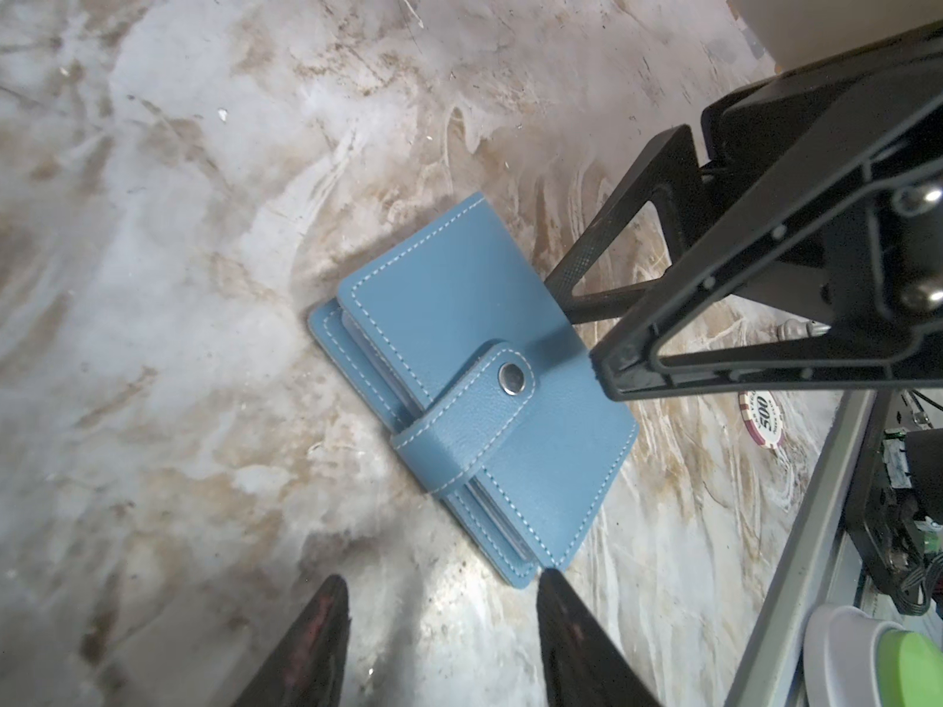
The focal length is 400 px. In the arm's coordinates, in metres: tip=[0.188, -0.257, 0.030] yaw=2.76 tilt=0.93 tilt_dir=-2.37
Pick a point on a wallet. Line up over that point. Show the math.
Wallet: pixel (444, 330)
Spot straight below the gripper: (402, 591)
Error right in the picture ≈ 0.003 m
Error up in the picture ≈ 0.067 m
Picture right, in the arm's axes = (cos(yaw), sin(yaw)) = (cos(2.76), sin(2.76)) = (-0.928, 0.372)
Picture up, in the arm's axes = (-sin(yaw), cos(yaw)) = (-0.372, -0.928)
Move = error right × picture right + error up × picture up = 0.003 × (-0.928, 0.372) + 0.067 × (-0.372, -0.928) = (-0.028, -0.061) m
Target = tip + move = (0.188, -0.257) + (-0.028, -0.061) = (0.160, -0.318) m
Distance to move = √((-0.028)² + (-0.061)²) = 0.067 m
Lined up before the move (within 0.02 m)? 0.067 ≥ 0.02, so no
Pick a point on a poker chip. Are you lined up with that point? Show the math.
Poker chip: pixel (762, 416)
Spot straight below the gripper: (402, 591)
Error right in the picture ≈ 0.222 m
Error up in the picture ≈ 0.072 m
Picture right, in the arm's axes = (cos(yaw), sin(yaw)) = (cos(2.76), sin(2.76)) = (-0.928, 0.372)
Picture up, in the arm's axes = (-sin(yaw), cos(yaw)) = (-0.372, -0.928)
Move = error right × picture right + error up × picture up = 0.222 × (-0.928, 0.372) + 0.072 × (-0.372, -0.928) = (-0.233, 0.016) m
Target = tip + move = (0.188, -0.257) + (-0.233, 0.016) = (-0.045, -0.241) m
Distance to move = √((-0.233)² + 0.016²) = 0.234 m
Lined up (within 0.02 m)? 0.234 ≥ 0.02, so no
